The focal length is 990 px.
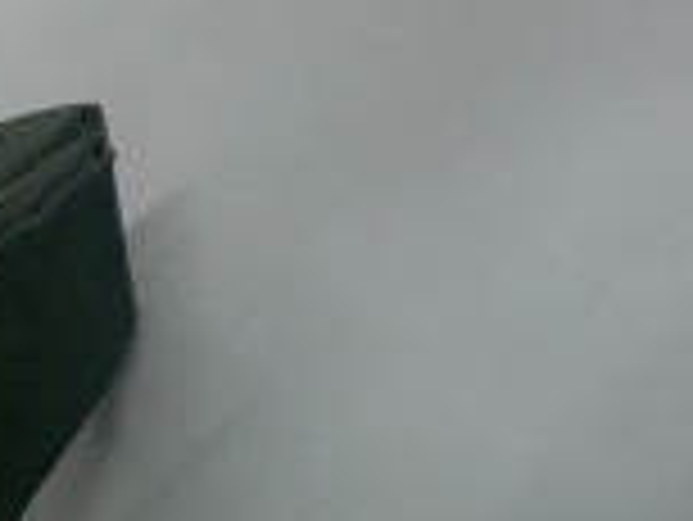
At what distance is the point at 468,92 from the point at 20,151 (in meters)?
0.05

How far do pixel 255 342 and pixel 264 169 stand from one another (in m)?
0.02

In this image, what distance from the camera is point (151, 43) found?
113 millimetres

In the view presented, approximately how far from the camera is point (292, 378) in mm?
98

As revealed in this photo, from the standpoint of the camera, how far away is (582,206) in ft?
0.33

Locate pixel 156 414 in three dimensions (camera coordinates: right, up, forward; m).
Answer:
(-0.017, -0.014, 0.099)

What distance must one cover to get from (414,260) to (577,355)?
1.9 centimetres

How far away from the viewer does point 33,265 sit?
7.8 cm

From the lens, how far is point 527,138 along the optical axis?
0.338 ft

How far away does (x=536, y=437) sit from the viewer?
0.09m

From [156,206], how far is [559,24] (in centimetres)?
4.7

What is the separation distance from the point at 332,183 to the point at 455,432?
0.03 meters

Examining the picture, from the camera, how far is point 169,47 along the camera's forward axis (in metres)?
0.11

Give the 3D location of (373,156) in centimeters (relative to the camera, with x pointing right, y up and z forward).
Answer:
(0.3, 1.1, 10.5)

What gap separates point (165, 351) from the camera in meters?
0.10

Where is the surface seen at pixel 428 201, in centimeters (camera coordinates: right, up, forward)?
(0.9, 0.6, 10.2)

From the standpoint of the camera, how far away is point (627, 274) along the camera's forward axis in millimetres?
96
